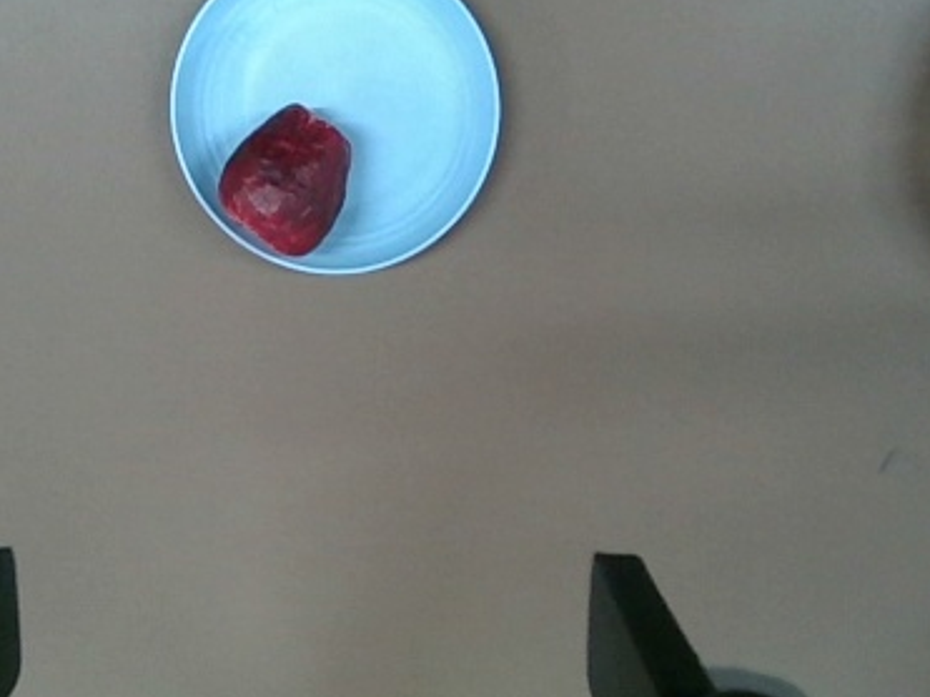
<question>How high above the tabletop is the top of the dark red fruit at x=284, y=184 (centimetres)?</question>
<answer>6.9 cm.</answer>
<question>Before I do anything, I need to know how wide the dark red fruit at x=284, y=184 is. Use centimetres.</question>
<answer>7.7 cm.</answer>
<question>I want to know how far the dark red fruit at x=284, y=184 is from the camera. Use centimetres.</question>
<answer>54.8 cm.</answer>
